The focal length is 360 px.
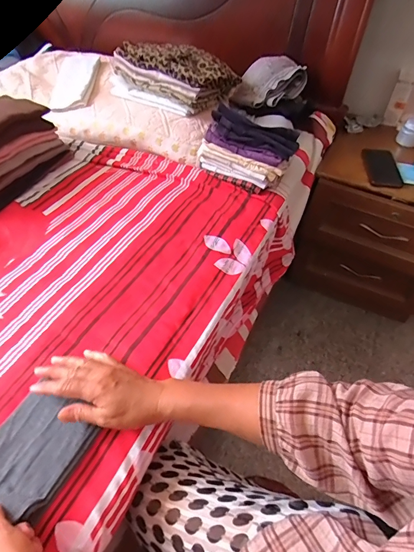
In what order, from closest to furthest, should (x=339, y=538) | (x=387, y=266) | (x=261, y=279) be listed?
(x=339, y=538) < (x=261, y=279) < (x=387, y=266)

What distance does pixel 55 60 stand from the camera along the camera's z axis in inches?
43.08

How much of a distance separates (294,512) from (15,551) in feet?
0.99

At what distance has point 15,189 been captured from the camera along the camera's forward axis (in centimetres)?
78.5

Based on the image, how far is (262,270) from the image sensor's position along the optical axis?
80.8cm

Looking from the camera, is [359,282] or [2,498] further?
[359,282]

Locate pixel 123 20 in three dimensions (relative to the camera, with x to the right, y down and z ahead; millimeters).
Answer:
(-277, -846, 1190)

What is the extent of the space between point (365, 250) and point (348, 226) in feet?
0.29

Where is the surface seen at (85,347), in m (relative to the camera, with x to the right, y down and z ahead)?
(-0.183, 0.108, 0.540)

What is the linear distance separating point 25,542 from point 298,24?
113.5 cm

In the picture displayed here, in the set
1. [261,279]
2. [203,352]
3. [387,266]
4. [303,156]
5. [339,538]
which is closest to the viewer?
[339,538]

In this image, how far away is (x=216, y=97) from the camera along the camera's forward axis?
885mm

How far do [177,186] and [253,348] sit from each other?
544 millimetres

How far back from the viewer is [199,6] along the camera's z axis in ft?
3.47

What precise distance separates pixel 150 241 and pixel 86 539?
0.46m

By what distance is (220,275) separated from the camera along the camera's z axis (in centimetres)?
65.4

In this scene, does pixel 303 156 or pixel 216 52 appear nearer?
pixel 303 156

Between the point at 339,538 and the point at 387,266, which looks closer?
the point at 339,538

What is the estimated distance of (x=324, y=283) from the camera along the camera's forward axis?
119.3cm

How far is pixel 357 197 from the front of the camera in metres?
0.88

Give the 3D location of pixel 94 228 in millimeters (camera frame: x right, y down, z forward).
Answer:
(-226, -95, 722)

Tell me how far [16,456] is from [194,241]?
1.435 ft

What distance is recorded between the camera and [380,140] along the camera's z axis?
1.03 m
